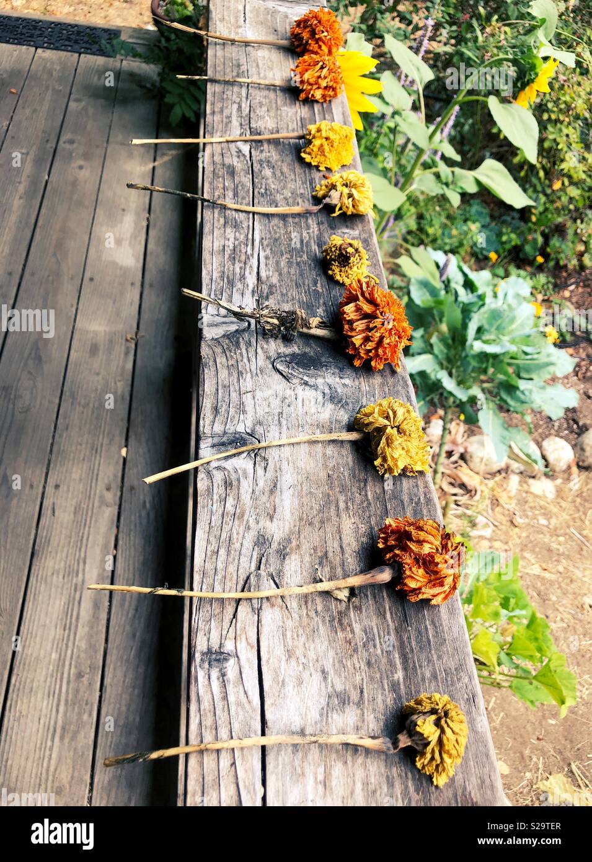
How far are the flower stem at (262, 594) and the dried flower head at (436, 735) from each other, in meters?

~0.100 meters.

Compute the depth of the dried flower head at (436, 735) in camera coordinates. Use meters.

~0.381 meters.

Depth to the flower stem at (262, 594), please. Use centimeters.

~41.9 centimeters.

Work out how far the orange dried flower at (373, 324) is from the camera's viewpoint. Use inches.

~19.7 inches.

